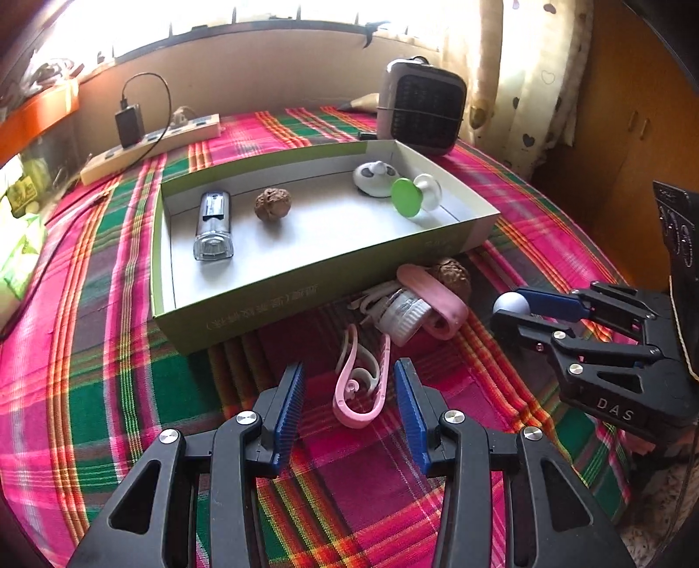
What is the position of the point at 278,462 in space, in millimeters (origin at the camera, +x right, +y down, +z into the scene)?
(-20, 48, 65)

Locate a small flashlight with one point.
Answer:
[213, 225]

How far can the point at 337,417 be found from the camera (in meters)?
0.112

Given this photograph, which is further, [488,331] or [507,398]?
[488,331]

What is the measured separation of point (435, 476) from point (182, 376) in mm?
124

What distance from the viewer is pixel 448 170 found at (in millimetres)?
309

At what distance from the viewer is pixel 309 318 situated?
14.8 cm

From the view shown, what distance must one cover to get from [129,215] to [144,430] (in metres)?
0.211

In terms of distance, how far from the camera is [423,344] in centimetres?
14.6

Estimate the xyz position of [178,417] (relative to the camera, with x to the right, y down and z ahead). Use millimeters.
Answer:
(-83, 59, 103)

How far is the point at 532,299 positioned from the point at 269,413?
0.171 meters

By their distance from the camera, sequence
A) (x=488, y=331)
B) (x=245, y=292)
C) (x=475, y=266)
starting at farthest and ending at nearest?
(x=475, y=266)
(x=488, y=331)
(x=245, y=292)

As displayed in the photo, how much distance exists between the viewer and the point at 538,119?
0.575 meters

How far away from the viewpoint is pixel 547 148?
26.16 inches

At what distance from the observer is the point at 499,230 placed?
0.771 ft

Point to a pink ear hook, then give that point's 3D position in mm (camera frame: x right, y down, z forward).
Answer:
(358, 389), at (5, 44, 123)

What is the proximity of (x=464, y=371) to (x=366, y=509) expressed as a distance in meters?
0.090

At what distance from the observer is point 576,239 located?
26.6 centimetres

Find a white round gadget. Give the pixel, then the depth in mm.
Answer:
[371, 177], 225 mm

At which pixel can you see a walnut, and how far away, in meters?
[273,203], 0.175 meters

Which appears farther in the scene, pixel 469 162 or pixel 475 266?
pixel 469 162

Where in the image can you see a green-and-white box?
(306, 302)

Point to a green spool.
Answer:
(413, 197)
